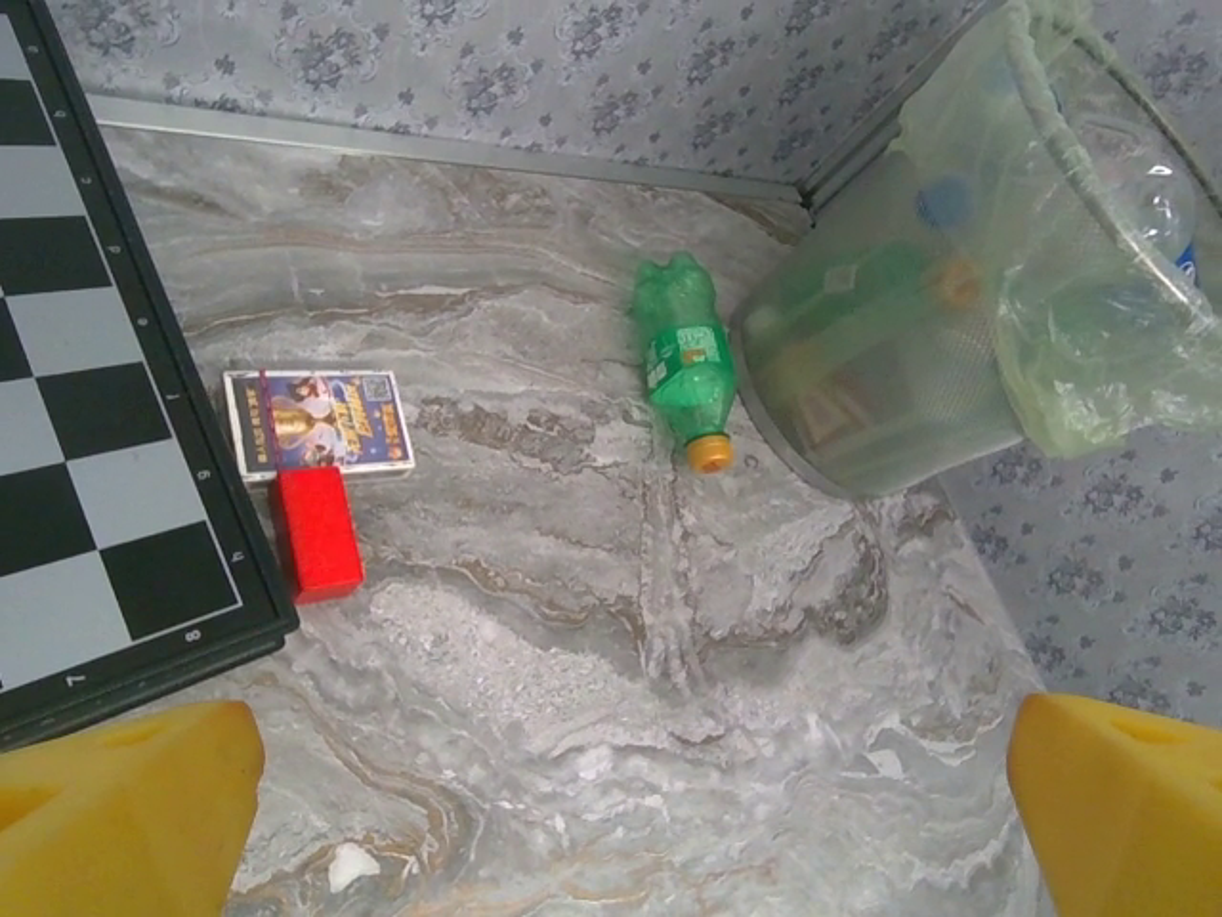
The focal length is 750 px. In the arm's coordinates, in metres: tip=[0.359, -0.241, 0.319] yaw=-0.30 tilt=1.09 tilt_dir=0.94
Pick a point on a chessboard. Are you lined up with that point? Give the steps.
Chessboard: pixel (77, 423)
Going straight down, the gripper lands at: (257, 861)
Offset right in the image ≈ -0.113 m
Offset up in the image ≈ 0.153 m
Image right, in the arm's axes = (cos(yaw), sin(yaw)) = (cos(-0.30), sin(-0.30)) = (0.955, -0.296)
Image up, in the arm's axes = (-sin(yaw), cos(yaw)) = (0.296, 0.955)
Move = offset right × image right + offset up × image up = -0.113 × (0.955, -0.296) + 0.153 × (0.296, 0.955) = (-0.063, 0.180) m
Goal = tip + move = (0.359, -0.241) + (-0.063, 0.180) = (0.296, -0.061) m
Length of the move = √((-0.063)² + 0.180²) = 0.191 m
Lined up (within 0.02 m)? 0.191 ≥ 0.02, so no
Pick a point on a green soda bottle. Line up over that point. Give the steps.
Green soda bottle: pixel (684, 363)
Going straight down, the gripper lands at: (257, 861)
Offset right in the image ≈ 0.191 m
Offset up in the image ≈ 0.301 m
Image right, in the arm's axes = (cos(yaw), sin(yaw)) = (cos(-0.30), sin(-0.30)) = (0.955, -0.296)
Image up, in the arm's axes = (-sin(yaw), cos(yaw)) = (0.296, 0.955)
Move = offset right × image right + offset up × image up = 0.191 × (0.955, -0.296) + 0.301 × (0.296, 0.955) = (0.272, 0.231) m
Goal = tip + move = (0.359, -0.241) + (0.272, 0.231) = (0.631, -0.010) m
Length of the move = √(0.272² + 0.231²) = 0.357 m
Lined up to begin with (within 0.02 m)? 0.357 ≥ 0.02, so no
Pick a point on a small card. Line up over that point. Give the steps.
Small card: pixel (317, 419)
Going straight down, the gripper lands at: (257, 861)
Offset right in the image ≈ -0.021 m (measured in the arm's xy plane; from this camera angle, the point appears right of the landing spot)
Offset up in the image ≈ 0.201 m
Image right, in the arm's axes = (cos(yaw), sin(yaw)) = (cos(-0.30), sin(-0.30)) = (0.955, -0.296)
Image up, in the arm's axes = (-sin(yaw), cos(yaw)) = (0.296, 0.955)
Move = offset right × image right + offset up × image up = -0.021 × (0.955, -0.296) + 0.201 × (0.296, 0.955) = (0.039, 0.198) m
Goal = tip + move = (0.359, -0.241) + (0.039, 0.198) = (0.398, -0.043) m
Length of the move = √(0.039² + 0.198²) = 0.202 m
Lined up to begin with (within 0.02 m)? 0.202 ≥ 0.02, so no
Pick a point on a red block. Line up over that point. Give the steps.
Red block: pixel (317, 530)
Going straight down, the gripper lands at: (257, 861)
Offset right in the image ≈ -0.010 m (measured in the arm's xy plane; from this camera angle, the point appears right of the landing spot)
Offset up in the image ≈ 0.136 m
Image right, in the arm's axes = (cos(yaw), sin(yaw)) = (cos(-0.30), sin(-0.30)) = (0.955, -0.296)
Image up, in the arm's axes = (-sin(yaw), cos(yaw)) = (0.296, 0.955)
Move = offset right × image right + offset up × image up = -0.010 × (0.955, -0.296) + 0.136 × (0.296, 0.955) = (0.031, 0.133) m
Goal = tip + move = (0.359, -0.241) + (0.031, 0.133) = (0.390, -0.108) m
Length of the move = √(0.031² + 0.133²) = 0.137 m
Lined up to begin with (within 0.02 m)? 0.137 ≥ 0.02, so no
